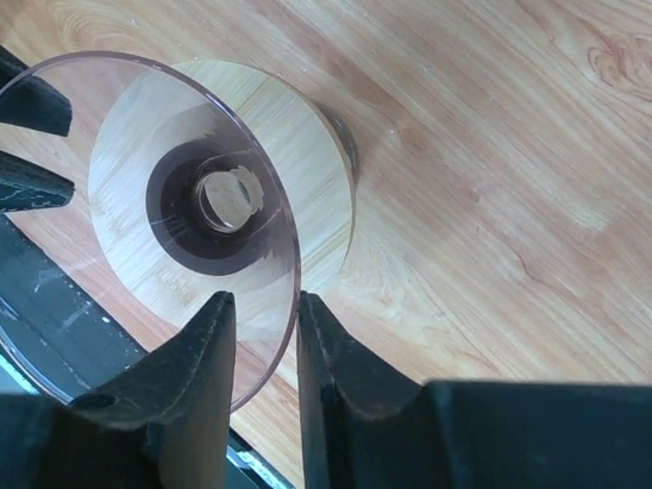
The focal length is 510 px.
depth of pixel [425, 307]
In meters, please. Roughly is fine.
0.35 meters, roughly.
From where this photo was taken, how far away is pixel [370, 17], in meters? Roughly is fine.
About 0.31 meters from the camera.
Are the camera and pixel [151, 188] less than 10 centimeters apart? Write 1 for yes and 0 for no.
0
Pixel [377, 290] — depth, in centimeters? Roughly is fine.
Looks like 36 centimeters.
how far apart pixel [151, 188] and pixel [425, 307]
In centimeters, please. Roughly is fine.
It comes to 21 centimeters.
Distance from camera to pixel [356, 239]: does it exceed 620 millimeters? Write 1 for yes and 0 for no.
0
